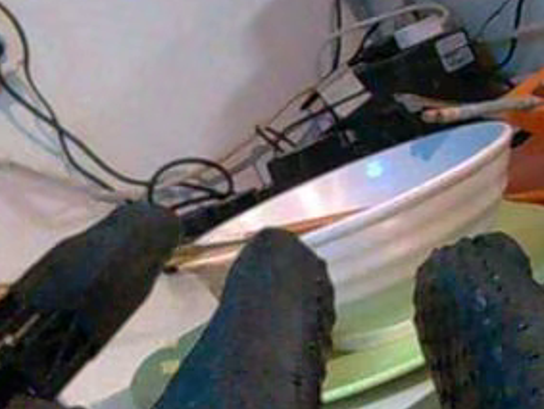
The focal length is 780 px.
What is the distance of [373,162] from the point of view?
406mm

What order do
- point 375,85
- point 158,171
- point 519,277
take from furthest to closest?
point 158,171, point 375,85, point 519,277

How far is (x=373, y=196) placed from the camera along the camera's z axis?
1.294 feet

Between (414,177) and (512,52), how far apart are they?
44.1 centimetres

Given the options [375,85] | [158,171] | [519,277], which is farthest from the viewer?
[158,171]

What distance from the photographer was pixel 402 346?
28.9 centimetres

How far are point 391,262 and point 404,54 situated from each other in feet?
1.737

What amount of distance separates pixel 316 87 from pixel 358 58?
5.6 centimetres

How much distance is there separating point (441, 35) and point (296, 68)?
225 millimetres

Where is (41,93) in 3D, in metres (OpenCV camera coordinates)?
(-0.249, -0.121, 0.858)

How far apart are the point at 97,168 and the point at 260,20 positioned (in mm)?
263

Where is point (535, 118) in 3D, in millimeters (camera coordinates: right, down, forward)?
(142, -47, 404)

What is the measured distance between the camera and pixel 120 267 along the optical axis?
27.1 cm

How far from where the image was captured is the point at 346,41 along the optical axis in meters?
0.932

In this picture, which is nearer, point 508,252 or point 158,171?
point 508,252

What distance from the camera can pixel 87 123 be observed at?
0.872 meters

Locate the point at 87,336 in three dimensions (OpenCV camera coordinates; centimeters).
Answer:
(-6.1, 4.4, 26.1)

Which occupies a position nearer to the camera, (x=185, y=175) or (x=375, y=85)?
(x=375, y=85)

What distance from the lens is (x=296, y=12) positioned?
94.8 cm

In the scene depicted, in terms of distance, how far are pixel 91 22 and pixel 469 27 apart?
419 millimetres

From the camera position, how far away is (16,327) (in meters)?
0.253

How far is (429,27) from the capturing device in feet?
2.560

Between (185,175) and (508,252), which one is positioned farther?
(185,175)
